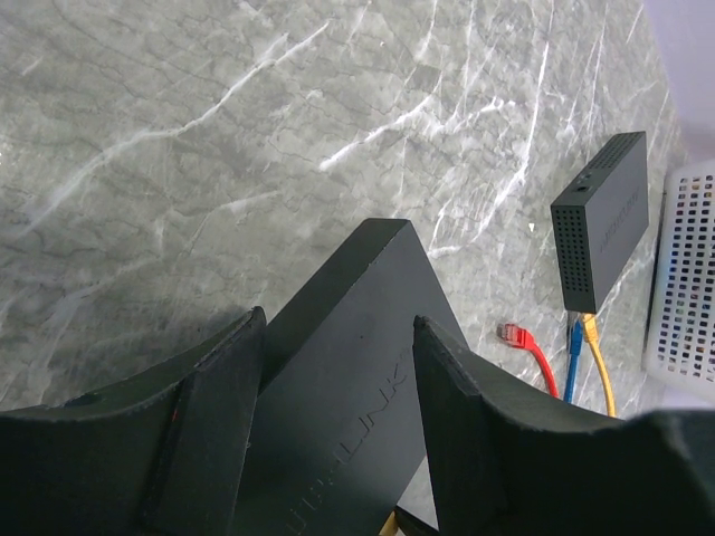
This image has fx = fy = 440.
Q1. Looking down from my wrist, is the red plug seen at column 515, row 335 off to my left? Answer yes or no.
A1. No.

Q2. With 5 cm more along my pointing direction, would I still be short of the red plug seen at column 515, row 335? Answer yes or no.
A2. Yes.

